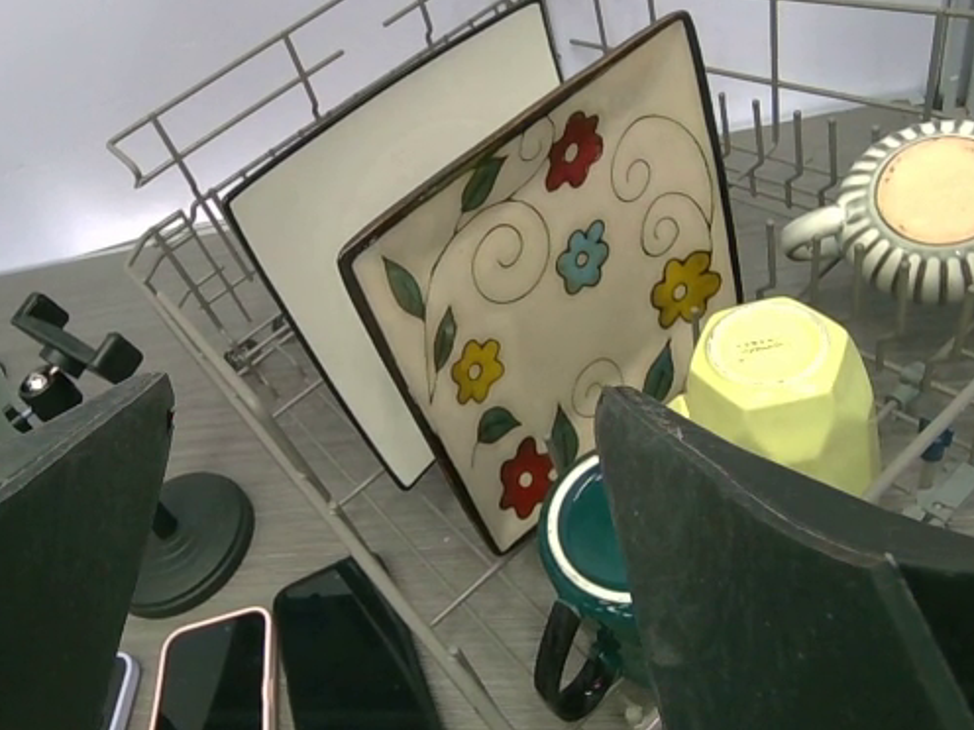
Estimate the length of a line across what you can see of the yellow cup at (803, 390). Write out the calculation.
Physical size ≈ 7.8 cm
Edge pixels: (699, 341), (875, 424)
Size in pixels = √((875 − 699)² + (424 − 341)²) = 195 px
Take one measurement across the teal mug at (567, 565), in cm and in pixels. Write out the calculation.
Physical size ≈ 9.8 cm
Edge pixels: (553, 489), (595, 705)
Size in pixels = √((595 − 553)² + (705 − 489)²) = 220 px
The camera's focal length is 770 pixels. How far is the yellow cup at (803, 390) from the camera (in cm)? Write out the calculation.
Distance from the camera = focal length × physical size ÷ size in pixels = 770 × 7.8 ÷ 195 = 30.8 cm
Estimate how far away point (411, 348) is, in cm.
33.5
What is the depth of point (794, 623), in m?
0.075
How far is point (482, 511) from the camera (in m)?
0.393
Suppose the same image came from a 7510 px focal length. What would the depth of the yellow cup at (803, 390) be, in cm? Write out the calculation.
Distance from the camera = focal length × physical size ÷ size in pixels = 7510 × 7.8 ÷ 195 = 300.4 cm
